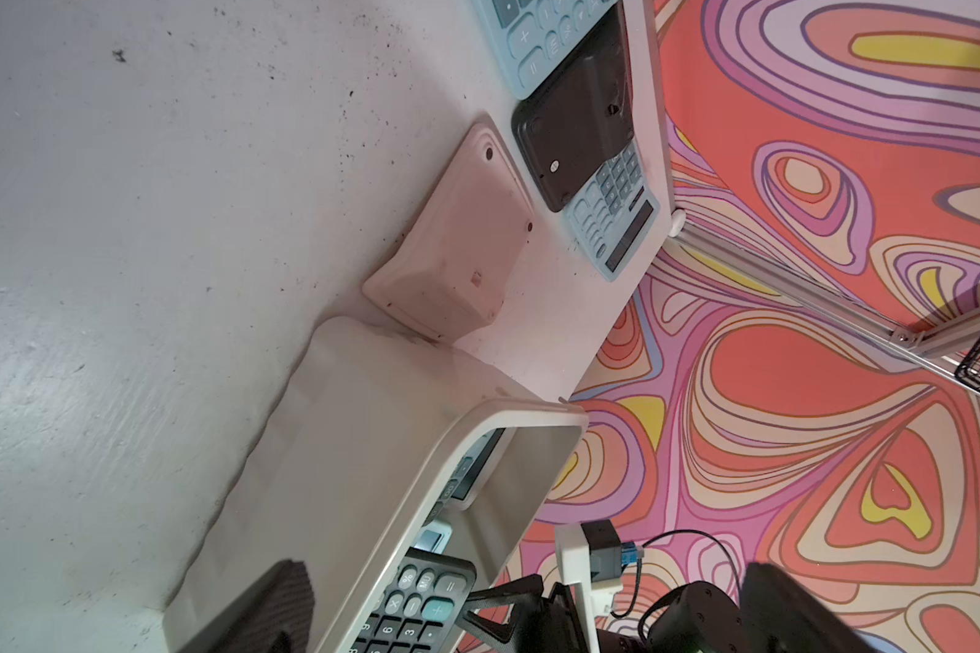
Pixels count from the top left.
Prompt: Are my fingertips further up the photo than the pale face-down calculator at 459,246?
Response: no

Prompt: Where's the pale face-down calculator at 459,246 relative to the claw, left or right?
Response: left

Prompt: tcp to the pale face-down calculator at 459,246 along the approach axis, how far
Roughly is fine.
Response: 9 inches

